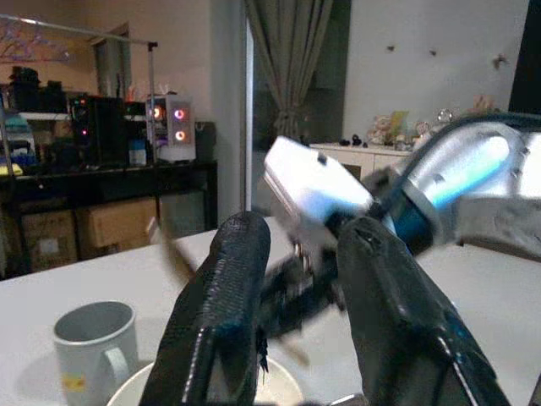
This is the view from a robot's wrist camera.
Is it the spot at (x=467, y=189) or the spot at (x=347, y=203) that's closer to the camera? spot at (x=347, y=203)
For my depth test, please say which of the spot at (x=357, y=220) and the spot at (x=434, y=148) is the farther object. spot at (x=434, y=148)
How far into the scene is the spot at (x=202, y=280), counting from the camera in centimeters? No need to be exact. 7
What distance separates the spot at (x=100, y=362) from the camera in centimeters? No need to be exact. 33
